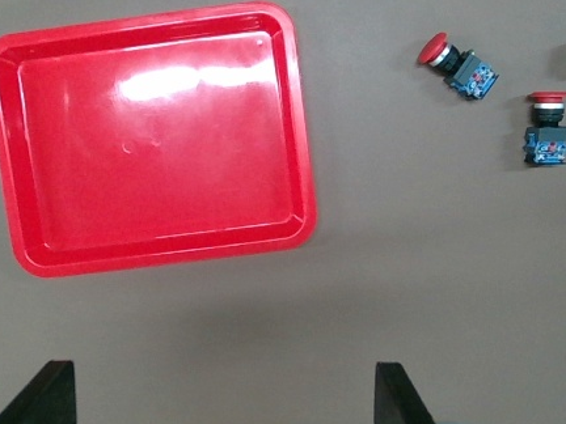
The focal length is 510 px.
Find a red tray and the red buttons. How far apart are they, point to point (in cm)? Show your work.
Red tray: pixel (143, 21), depth ≈ 52.7 cm
Red buttons: pixel (459, 64), depth ≈ 53.4 cm
Offset in the image plane ≈ 33.4 cm
Depth offset = 53.4 - 52.7 = 0.7 cm
Distance = √(offset in the image plane² + depth offset²) = √(33.4² + 0.7²) = 33.4 cm
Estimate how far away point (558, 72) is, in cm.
55.9
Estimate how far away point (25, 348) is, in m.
0.59
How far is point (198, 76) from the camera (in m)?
0.56
